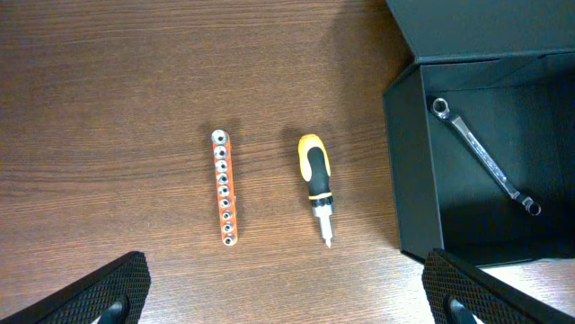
**Is the screwdriver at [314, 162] within 3 centimeters of the gripper's line of approach?**
no

**Quick check: fingertips to the screwdriver, along the approach axis, how far in cm? Just the number.**
19.4

**For the wrench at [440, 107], what's the left/right correction for the gripper in cm? Just the number. Count right as positive.**
+17.4

**would 10 centimeters of forward travel leave the gripper short of the wrench**
yes

